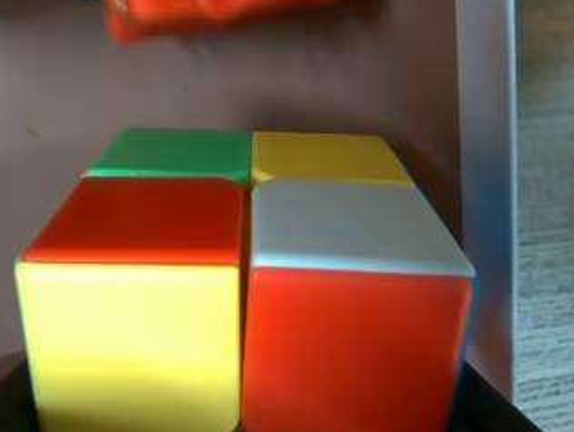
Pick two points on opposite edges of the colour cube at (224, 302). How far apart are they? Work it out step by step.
True size ≈ 5.2 cm
Edge pixels: (21, 302), (474, 302)
Size in pixels = 474 - 21 = 453 px
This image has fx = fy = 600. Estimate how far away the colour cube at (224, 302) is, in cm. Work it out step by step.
Depth = focal length * true size / size in pixels = 600 * 5.2 / 453 = 6.9 cm
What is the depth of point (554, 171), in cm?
20.4
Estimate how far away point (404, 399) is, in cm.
7.2
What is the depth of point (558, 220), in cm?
20.7
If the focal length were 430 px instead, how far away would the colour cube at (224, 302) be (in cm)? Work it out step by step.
Depth = focal length * true size / size in pixels = 430 * 5.2 / 453 = 4.9 cm
